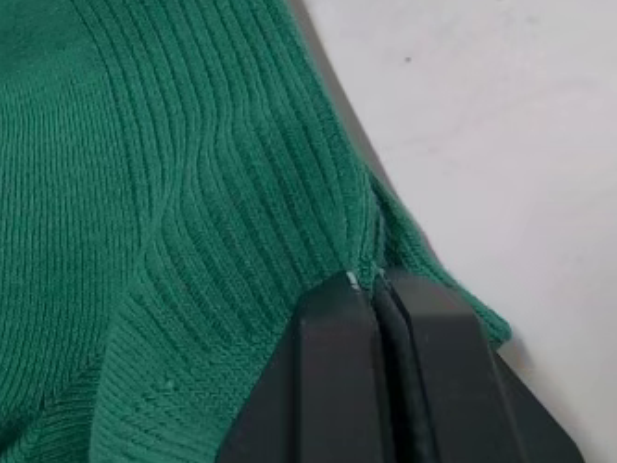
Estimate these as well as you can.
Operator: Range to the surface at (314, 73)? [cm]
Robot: Approximately 12.0 centimeters.
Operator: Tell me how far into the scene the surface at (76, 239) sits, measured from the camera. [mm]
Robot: Approximately 118 millimeters.
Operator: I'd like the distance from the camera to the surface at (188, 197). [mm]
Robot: Approximately 110 millimeters.
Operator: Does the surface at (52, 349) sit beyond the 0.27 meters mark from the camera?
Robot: No.
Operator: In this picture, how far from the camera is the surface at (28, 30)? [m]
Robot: Approximately 0.135 meters.
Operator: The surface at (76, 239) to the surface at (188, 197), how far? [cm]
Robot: Approximately 2.2 centimeters.
